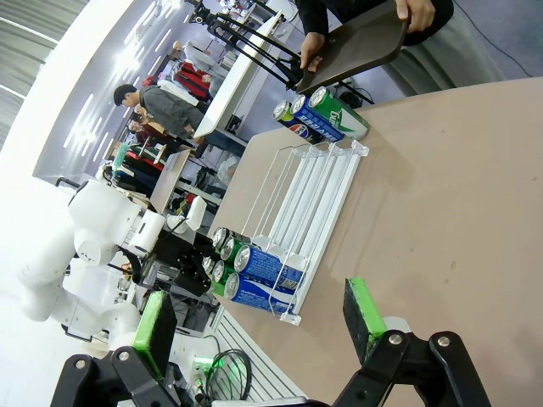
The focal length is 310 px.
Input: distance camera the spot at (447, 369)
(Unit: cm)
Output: 7.7 cm
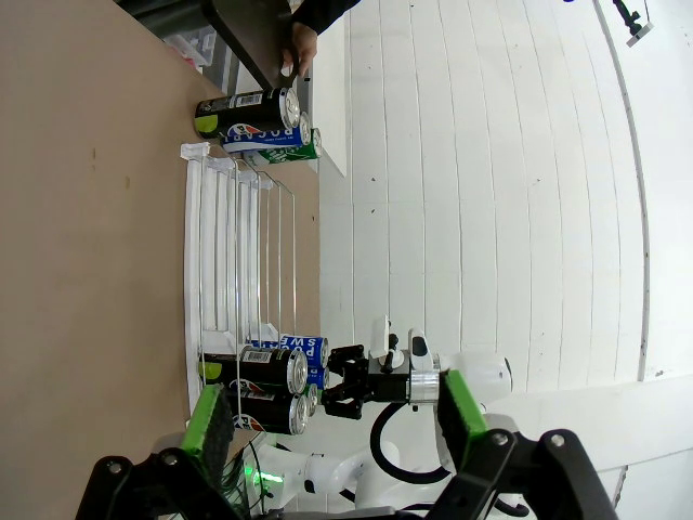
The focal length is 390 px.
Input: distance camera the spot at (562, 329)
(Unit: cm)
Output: 194.9 cm
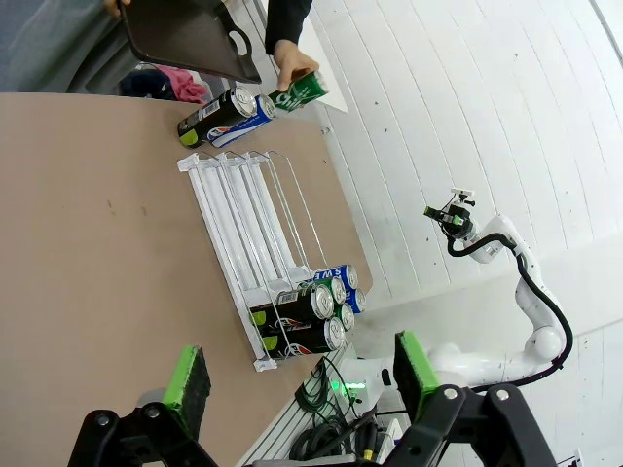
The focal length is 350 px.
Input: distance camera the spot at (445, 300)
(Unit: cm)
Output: 210.4 cm
